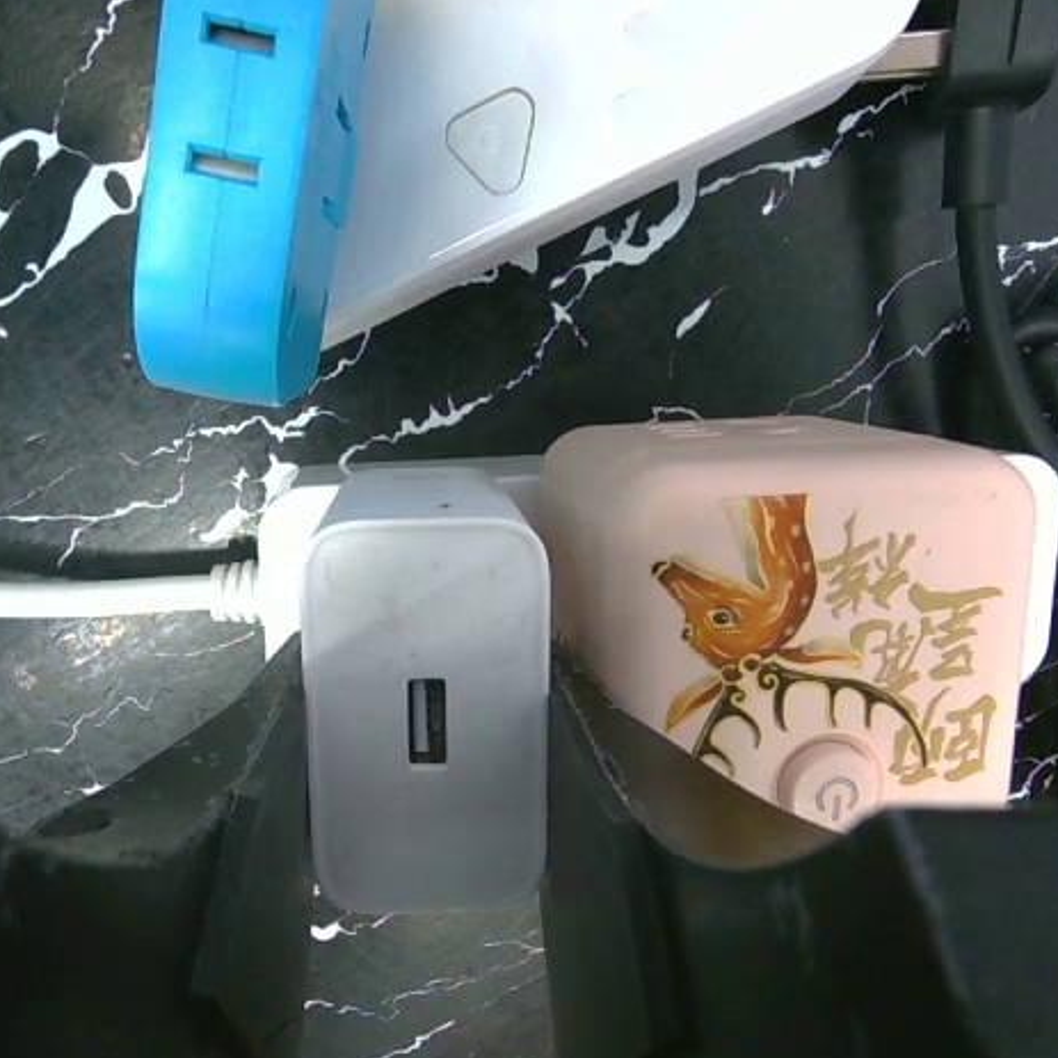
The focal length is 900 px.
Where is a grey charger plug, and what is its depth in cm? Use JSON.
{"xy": [426, 581], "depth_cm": 11.3}
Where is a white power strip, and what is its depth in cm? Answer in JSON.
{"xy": [529, 101], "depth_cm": 14.0}
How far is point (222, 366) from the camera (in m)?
0.10
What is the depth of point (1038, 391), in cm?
19.4
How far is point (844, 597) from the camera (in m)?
0.12
